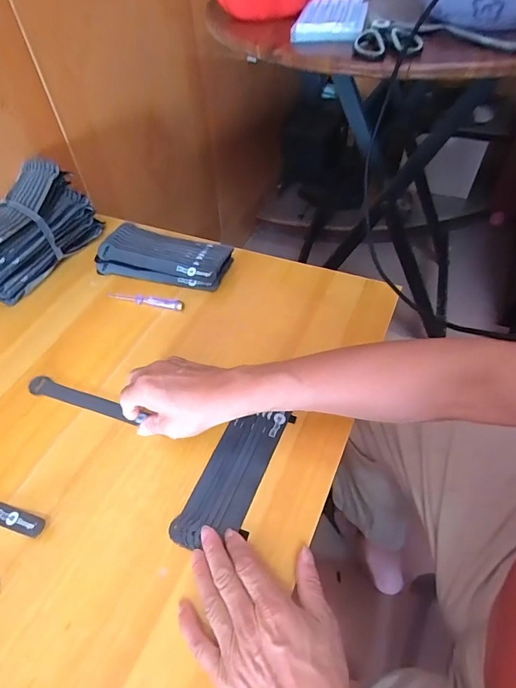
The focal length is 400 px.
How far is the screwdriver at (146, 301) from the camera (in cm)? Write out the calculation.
Edges: (108, 295), (183, 306)
True size across the view ≈ 11.1 cm
Size in pixels = √((183 − 108)² + (306 − 295)²) = 76 px
Distance from the camera = focal length × true size / size in pixels = 400 × 11.1 / 76 = 58.4 cm
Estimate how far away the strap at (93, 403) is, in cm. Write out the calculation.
Edges: (30, 382), (144, 417)
True size across the view ≈ 14.4 cm
Size in pixels = √((144 − 30)² + (417 − 382)²) = 119 px
Distance from the camera = focal length × true size / size in pixels = 400 × 14.4 / 119 = 48.4 cm
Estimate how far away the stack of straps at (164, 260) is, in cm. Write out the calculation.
Edges: (99, 246), (229, 266)
True size across the view ≈ 20.5 cm
Size in pixels = √((229 − 99)² + (266 − 246)²) = 132 px
Distance from the camera = focal length × true size / size in pixels = 400 × 20.5 / 132 = 62.1 cm
